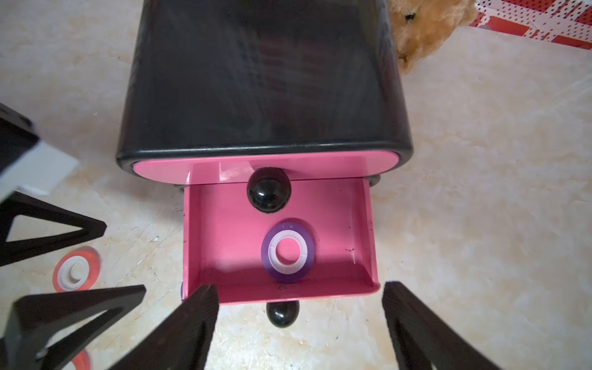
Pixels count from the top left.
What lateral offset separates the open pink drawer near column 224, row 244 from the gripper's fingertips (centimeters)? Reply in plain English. The lateral offset of the open pink drawer near column 224, row 244 from the gripper fingertips is 7.8 cm left.
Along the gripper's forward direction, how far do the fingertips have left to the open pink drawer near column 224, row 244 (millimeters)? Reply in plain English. The along-axis distance from the fingertips to the open pink drawer near column 224, row 244 works out to 105 mm.
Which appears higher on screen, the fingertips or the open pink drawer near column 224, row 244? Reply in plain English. The open pink drawer near column 224, row 244 is higher in the shot.
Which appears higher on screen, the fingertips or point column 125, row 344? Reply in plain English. The fingertips are higher in the image.
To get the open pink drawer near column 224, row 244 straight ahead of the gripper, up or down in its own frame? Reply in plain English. For pointing at the open pink drawer near column 224, row 244, the required vertical shift in the end effector's frame is down.
